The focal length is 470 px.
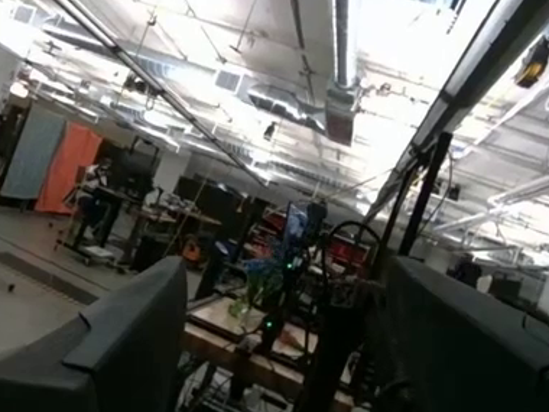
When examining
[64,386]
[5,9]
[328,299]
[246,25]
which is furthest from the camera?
[5,9]

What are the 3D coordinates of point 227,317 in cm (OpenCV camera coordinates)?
(-21.2, 49.4, 208.3)

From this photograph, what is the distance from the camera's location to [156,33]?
5098 millimetres

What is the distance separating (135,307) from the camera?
7.5 centimetres

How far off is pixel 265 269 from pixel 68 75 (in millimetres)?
4717

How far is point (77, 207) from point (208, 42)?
2537mm

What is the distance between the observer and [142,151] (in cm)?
569.2

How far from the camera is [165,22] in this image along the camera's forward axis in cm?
479.4

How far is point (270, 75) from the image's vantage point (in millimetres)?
5217

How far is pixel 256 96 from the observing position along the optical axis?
529.1cm

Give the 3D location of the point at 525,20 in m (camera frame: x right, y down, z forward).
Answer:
(0.907, -0.672, 1.726)

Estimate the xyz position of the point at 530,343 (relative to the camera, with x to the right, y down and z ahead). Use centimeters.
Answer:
(3.6, 1.9, 6.8)

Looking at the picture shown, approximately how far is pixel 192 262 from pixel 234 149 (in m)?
1.473

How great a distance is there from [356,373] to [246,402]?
4.144ft

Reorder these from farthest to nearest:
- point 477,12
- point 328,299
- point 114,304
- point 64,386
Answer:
1. point 477,12
2. point 328,299
3. point 114,304
4. point 64,386

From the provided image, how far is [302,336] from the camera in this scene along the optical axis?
212.8cm

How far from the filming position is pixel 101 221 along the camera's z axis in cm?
564.7

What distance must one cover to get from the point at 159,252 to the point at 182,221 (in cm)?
47.4

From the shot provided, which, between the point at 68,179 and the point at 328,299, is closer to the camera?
the point at 328,299

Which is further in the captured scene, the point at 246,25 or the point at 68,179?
the point at 68,179

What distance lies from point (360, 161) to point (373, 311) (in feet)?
16.712

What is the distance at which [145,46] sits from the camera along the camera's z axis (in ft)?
17.944

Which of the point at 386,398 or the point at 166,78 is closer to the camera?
the point at 386,398
